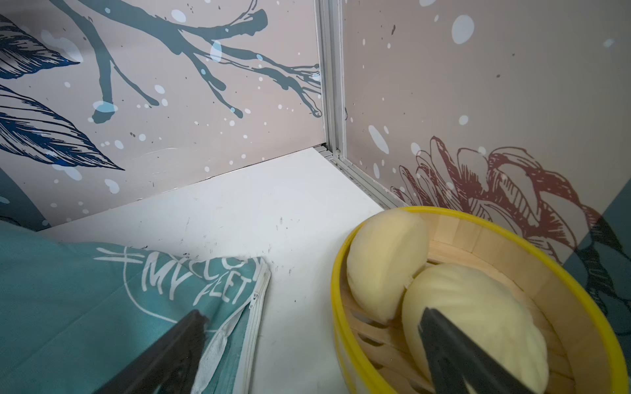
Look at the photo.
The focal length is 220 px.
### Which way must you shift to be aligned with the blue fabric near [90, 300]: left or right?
left

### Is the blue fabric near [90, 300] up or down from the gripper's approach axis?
down

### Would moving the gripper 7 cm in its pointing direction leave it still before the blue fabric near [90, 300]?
No.

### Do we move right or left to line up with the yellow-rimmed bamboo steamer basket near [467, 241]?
right

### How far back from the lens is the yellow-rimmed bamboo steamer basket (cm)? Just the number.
20.8

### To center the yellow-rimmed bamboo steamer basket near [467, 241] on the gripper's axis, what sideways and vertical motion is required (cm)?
right 14.4 and down 4.2

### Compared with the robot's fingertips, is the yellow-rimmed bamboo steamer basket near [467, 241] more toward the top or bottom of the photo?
Top.

